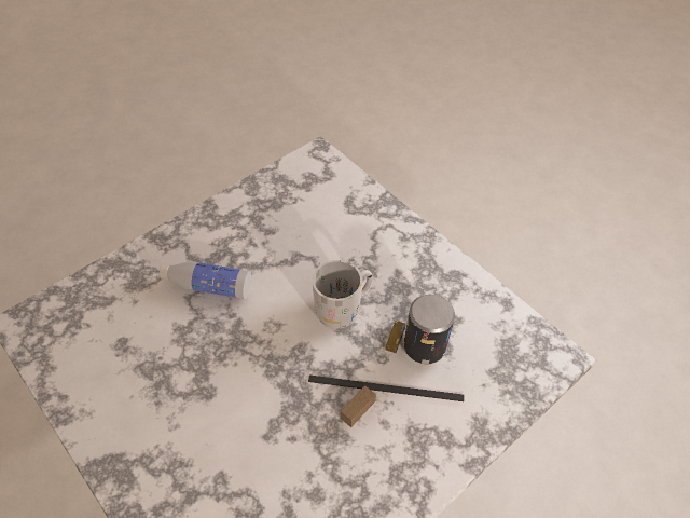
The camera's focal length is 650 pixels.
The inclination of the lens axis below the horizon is 52 deg.
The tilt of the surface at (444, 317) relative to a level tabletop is 1 deg.
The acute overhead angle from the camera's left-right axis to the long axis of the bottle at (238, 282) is 11 deg.
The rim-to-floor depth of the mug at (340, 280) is 3.7 inches.
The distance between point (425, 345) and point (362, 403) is 5.4 inches.
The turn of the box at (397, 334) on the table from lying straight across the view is 70 deg.
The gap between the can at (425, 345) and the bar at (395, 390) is 1.9 inches.
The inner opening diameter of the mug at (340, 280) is 3.1 inches.
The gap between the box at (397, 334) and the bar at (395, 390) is 2.5 inches.
